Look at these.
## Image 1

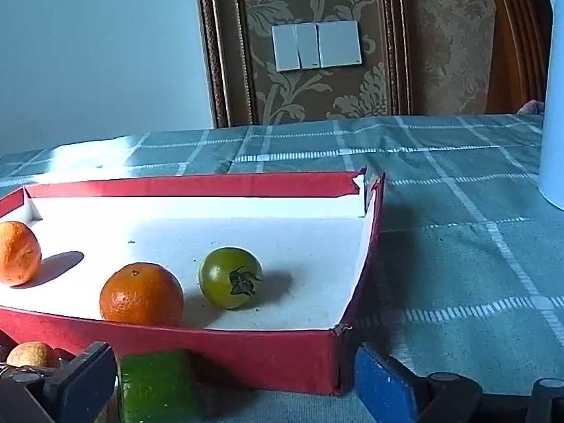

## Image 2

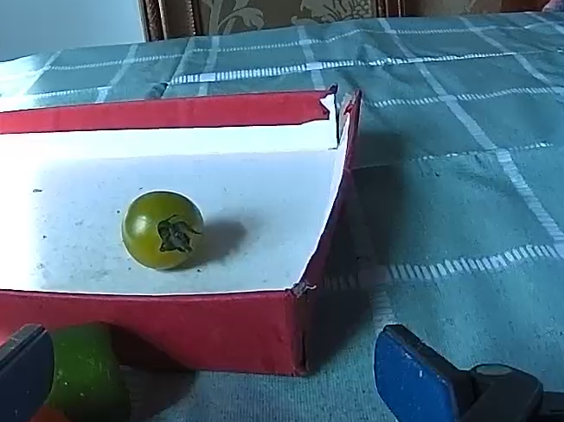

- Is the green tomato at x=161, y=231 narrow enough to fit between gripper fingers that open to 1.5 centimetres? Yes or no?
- no
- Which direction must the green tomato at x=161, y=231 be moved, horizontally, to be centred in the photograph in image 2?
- right
